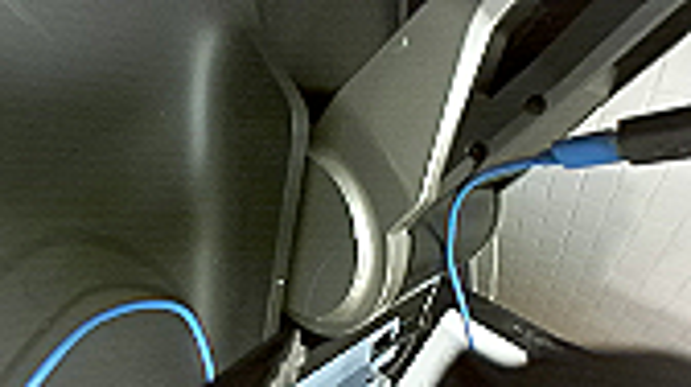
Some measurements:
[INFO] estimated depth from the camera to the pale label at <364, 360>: 37.0 cm
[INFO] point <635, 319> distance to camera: 127.8 cm
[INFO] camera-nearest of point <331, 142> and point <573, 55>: Point <573, 55>
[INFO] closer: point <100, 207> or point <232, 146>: Point <100, 207>
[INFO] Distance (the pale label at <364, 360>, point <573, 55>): 31.8 cm
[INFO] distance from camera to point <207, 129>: 19.8 cm
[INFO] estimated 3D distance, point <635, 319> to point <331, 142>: 155.5 cm
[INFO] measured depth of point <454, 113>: 17.2 cm
